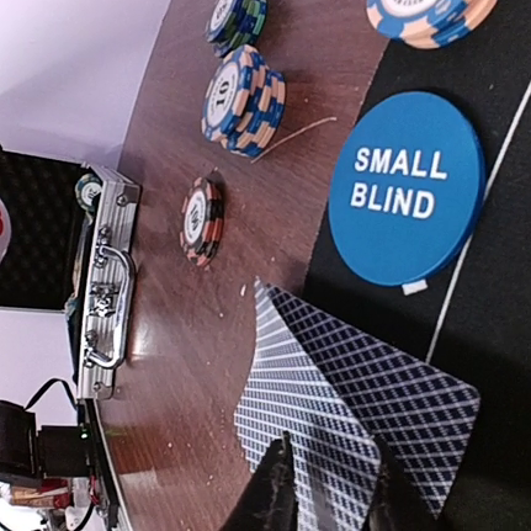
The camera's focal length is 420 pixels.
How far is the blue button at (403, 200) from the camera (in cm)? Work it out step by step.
Actual size ≈ 4.7 cm
Opposite edges: (376, 283), (438, 98)
Size in the image = √((438 − 376)² + (283 − 98)²) = 195 px
Distance from the camera = focal length × actual size / size in the image = 420 × 4.7 / 195 = 10.1 cm
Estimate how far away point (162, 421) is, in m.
0.23
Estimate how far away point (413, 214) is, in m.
0.09
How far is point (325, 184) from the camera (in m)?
0.13
